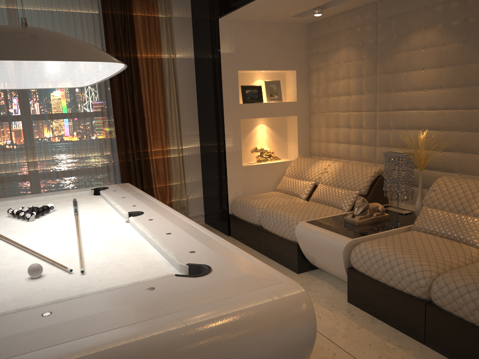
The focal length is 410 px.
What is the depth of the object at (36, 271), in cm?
168.4
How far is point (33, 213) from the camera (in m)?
2.74
